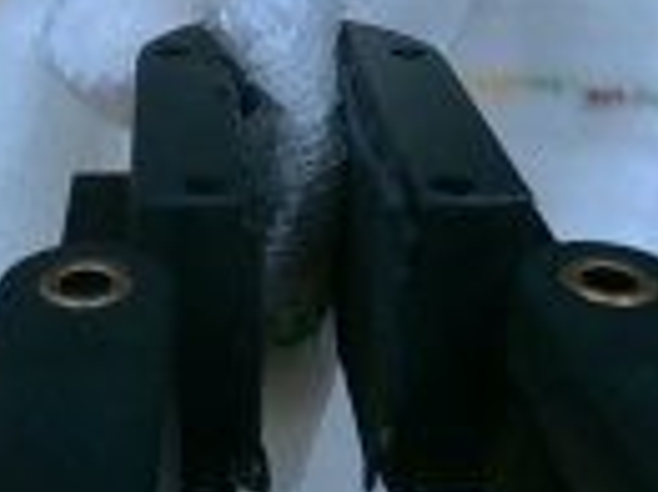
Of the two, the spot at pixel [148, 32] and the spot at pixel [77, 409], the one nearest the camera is the spot at pixel [77, 409].
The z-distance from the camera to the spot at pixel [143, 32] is 10.8 centimetres.
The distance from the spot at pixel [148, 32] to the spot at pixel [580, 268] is 5.1 centimetres.
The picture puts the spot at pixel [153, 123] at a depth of 8.9 centimetres.
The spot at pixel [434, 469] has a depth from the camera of 8.8 centimetres.
